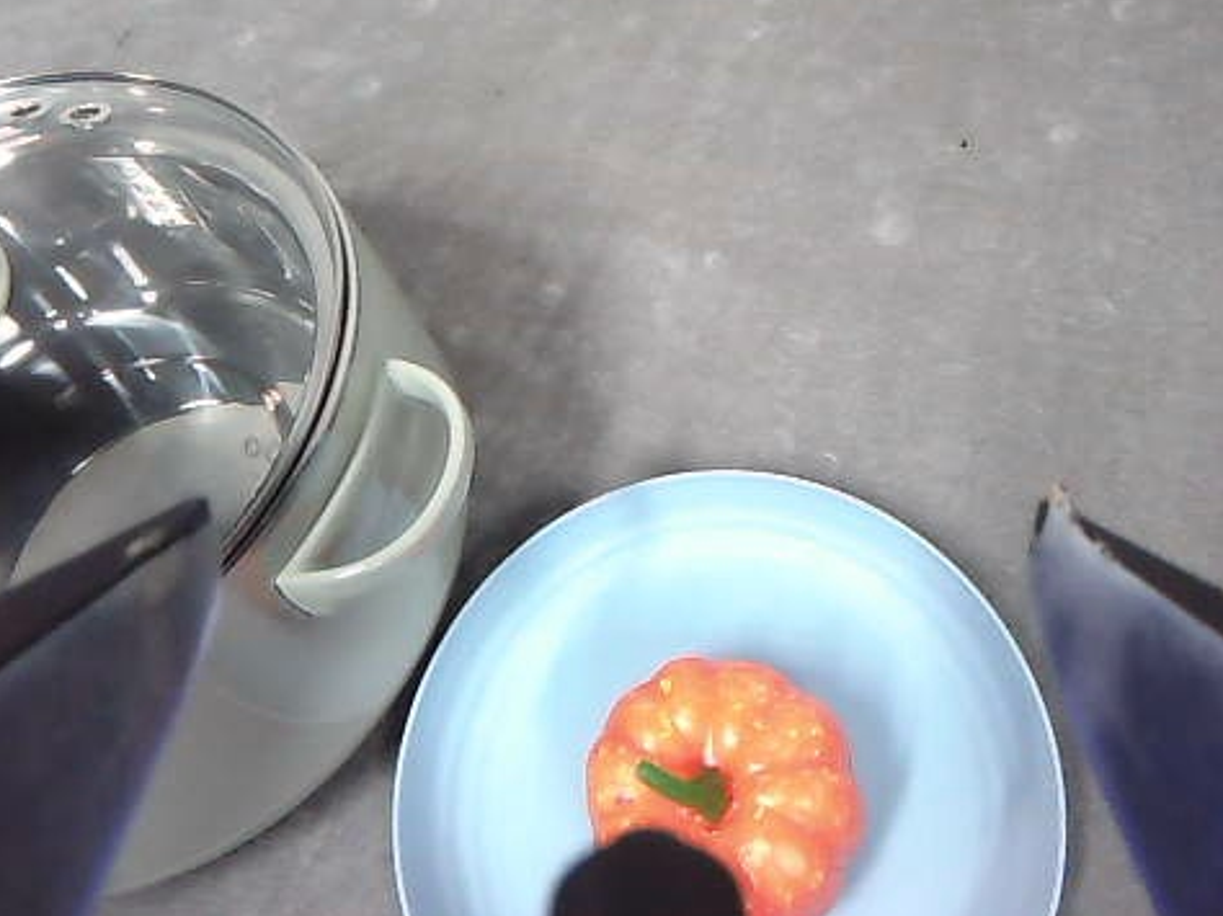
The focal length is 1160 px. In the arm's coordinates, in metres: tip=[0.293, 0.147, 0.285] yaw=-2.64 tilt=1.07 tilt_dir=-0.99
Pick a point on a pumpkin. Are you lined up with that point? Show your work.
Pumpkin: at (726, 790)
Going straight down, the gripper lands: below the image
Error right in the image ≈ 0.000 m
Error up in the image ≈ 0.036 m
Image right, in the arm's axes = (cos(yaw), sin(yaw)) = (cos(-2.64), sin(-2.64)) = (-0.877, -0.481)
Image up, in the arm's axes = (-sin(yaw), cos(yaw)) = (0.481, -0.877)
Move = error right × image right + error up × image up = 0.000 × (-0.877, -0.481) + 0.036 × (0.481, -0.877) = (0.017, -0.032) m
Goal = tip + move = (0.293, 0.147) + (0.017, -0.032) = (0.310, 0.115) m
Distance to move = √(0.017² + (-0.032)²) = 0.036 m
Lined up (within 0.02 m)? 0.036 ≥ 0.02, so no
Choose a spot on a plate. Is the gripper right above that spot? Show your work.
Plate: at (519, 726)
Going straight down, the gripper lands: below the image
Error right in the image ≈ -0.070 m
Error up in the image ≈ 0.076 m
Image right, in the arm's axes = (cos(yaw), sin(yaw)) = (cos(-2.64), sin(-2.64)) = (-0.877, -0.481)
Image up, in the arm's axes = (-sin(yaw), cos(yaw)) = (0.481, -0.877)
Move = error right × image right + error up × image up = -0.070 × (-0.877, -0.481) + 0.076 × (0.481, -0.877) = (0.098, -0.033) m
Goal = tip + move = (0.293, 0.147) + (0.098, -0.033) = (0.391, 0.114) m
Distance to move = √(0.098² + (-0.033)²) = 0.103 m
Lined up (within 0.02 m)? 0.103 ≥ 0.02, so no
